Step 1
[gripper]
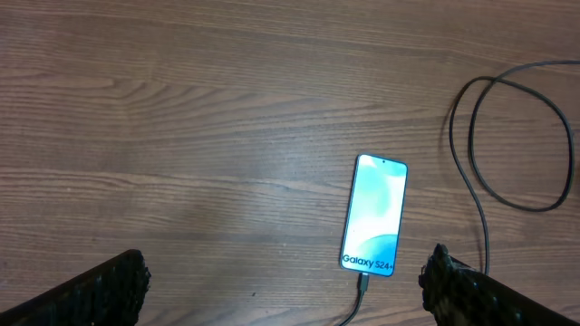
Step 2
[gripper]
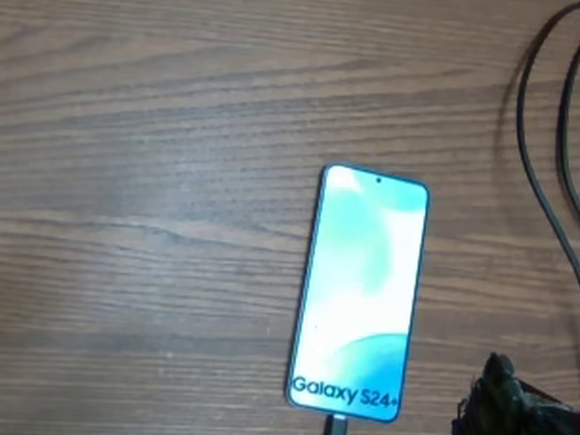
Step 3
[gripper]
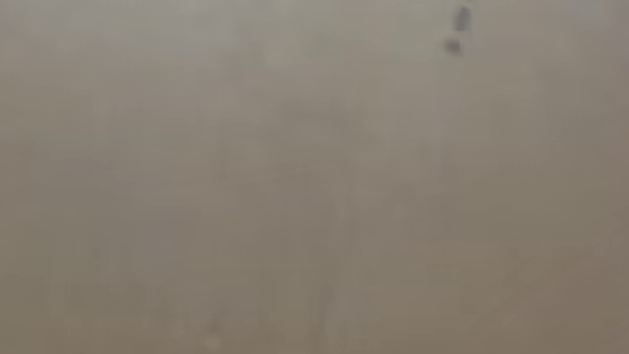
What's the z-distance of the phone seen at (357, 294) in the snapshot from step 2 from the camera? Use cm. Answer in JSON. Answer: {"value_cm": 42}
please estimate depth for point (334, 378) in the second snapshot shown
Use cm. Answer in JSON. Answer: {"value_cm": 41}
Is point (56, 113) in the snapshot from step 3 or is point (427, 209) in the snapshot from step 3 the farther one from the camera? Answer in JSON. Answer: {"value": "point (427, 209) in the snapshot from step 3"}
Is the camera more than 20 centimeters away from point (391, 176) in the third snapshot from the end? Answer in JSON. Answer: {"value": true}
